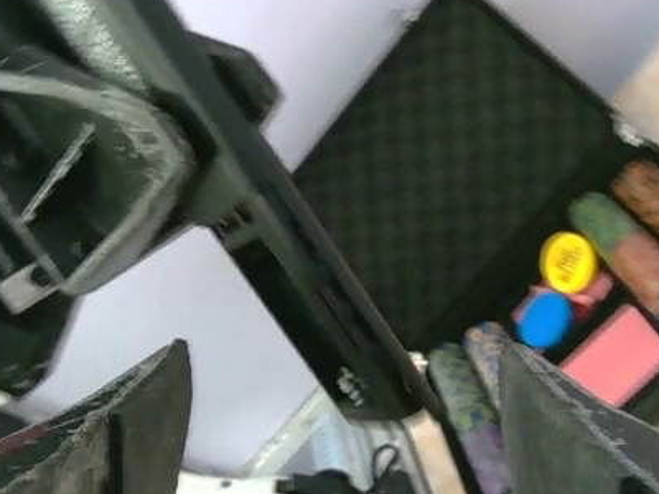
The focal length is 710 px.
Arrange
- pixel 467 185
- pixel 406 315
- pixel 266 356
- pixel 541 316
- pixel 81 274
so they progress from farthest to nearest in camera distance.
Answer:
pixel 266 356 > pixel 406 315 > pixel 467 185 > pixel 541 316 > pixel 81 274

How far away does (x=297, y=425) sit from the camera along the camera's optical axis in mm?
879

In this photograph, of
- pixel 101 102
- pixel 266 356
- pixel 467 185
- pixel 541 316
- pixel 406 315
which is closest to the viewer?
pixel 101 102

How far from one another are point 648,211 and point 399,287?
241mm

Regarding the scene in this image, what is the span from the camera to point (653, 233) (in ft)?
1.757

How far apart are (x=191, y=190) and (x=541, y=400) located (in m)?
0.085

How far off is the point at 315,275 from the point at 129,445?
5.3cm

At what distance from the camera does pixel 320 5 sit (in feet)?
2.185

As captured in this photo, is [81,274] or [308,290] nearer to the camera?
[308,290]

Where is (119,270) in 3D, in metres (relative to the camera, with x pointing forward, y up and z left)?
(0.191, -0.006, 0.055)

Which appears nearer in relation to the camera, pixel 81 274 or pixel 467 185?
pixel 81 274

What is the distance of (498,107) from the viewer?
62.1cm

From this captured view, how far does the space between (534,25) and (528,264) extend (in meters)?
0.248

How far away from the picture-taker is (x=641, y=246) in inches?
20.68

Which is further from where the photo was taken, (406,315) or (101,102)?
(406,315)

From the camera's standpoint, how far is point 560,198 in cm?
62.8

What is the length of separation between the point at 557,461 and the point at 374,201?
0.565 metres

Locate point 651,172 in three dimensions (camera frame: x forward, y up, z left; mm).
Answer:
(558, 60, -258)

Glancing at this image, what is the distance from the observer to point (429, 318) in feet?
2.268

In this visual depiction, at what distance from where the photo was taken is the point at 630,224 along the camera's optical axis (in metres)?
0.549

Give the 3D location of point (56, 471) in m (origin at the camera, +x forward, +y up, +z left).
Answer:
(0.084, -0.026, 0.032)

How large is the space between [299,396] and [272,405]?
35 mm

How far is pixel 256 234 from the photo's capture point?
14.9 centimetres
